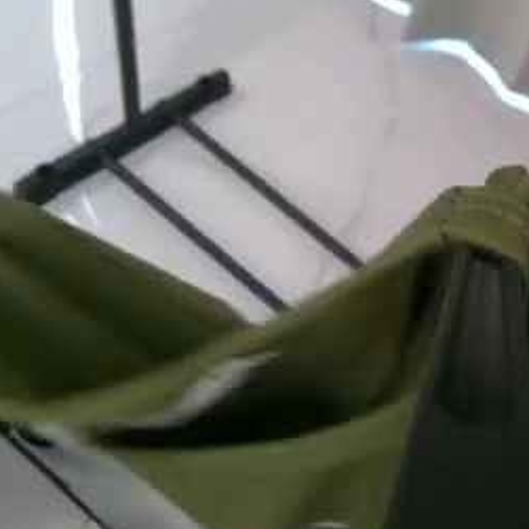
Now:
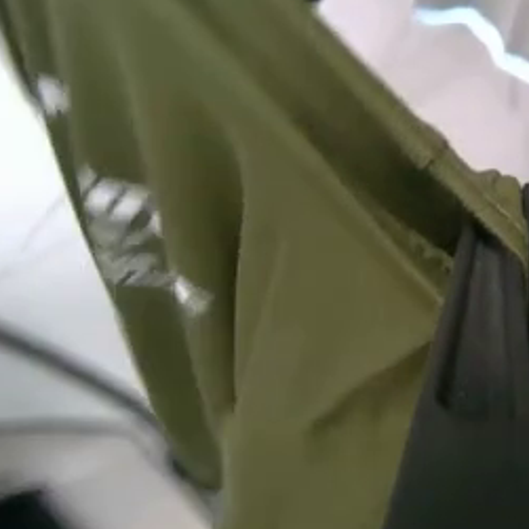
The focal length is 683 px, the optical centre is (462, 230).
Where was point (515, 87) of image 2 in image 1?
[374, 14]
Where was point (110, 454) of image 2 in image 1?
out of view
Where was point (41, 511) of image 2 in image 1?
out of view
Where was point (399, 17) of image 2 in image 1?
out of view
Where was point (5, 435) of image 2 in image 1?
out of view
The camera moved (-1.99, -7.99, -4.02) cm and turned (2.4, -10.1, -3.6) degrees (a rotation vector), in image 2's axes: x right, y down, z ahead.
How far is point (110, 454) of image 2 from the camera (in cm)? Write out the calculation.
Same point in image 1: out of view, so can't triangulate
Estimated depth ≈ 73.6 cm
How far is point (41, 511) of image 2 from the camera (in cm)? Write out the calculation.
Same point in image 1: out of view, so can't triangulate
Estimated depth ≈ 68.4 cm
